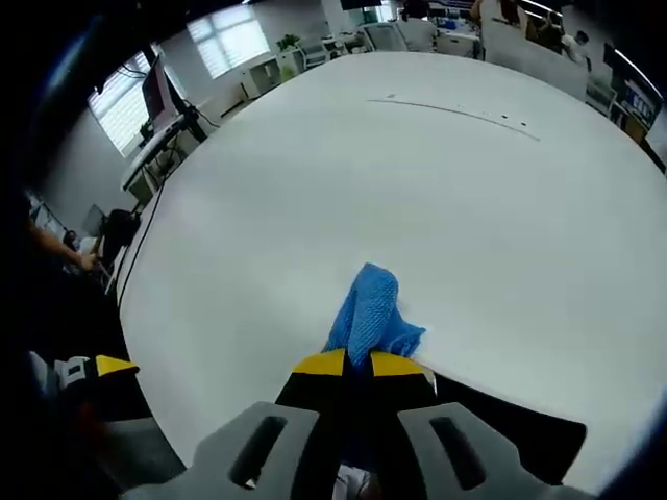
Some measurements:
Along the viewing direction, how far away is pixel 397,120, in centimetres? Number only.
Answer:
27.4
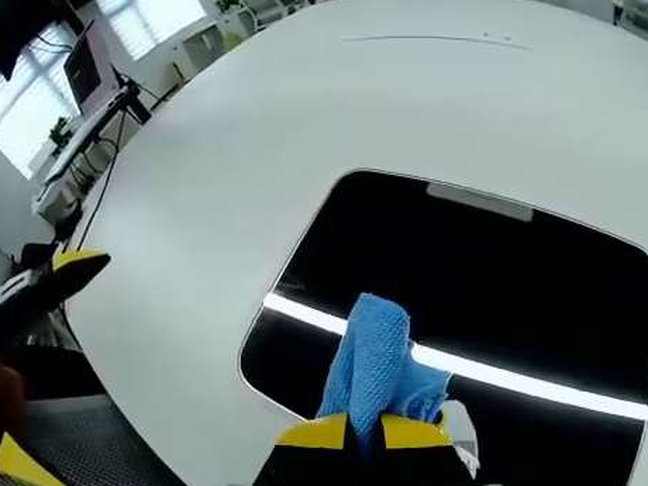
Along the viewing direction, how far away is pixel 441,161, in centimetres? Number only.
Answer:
20.2
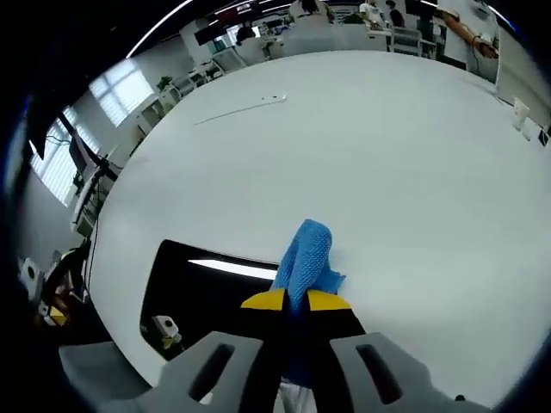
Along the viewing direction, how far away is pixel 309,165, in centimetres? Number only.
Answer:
21.9
